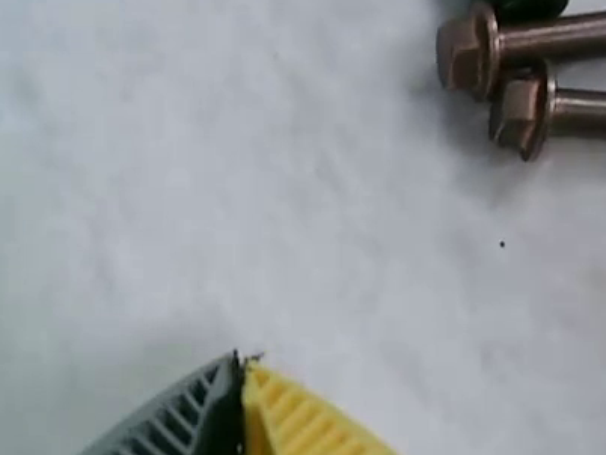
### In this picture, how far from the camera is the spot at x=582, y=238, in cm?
14.4cm

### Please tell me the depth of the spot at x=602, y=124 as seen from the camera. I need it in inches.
5.6in

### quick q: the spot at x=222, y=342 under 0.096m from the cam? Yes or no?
No

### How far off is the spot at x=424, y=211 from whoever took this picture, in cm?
14.9cm

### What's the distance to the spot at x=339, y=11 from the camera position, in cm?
16.3cm

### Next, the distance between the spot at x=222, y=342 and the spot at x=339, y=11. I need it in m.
0.082m

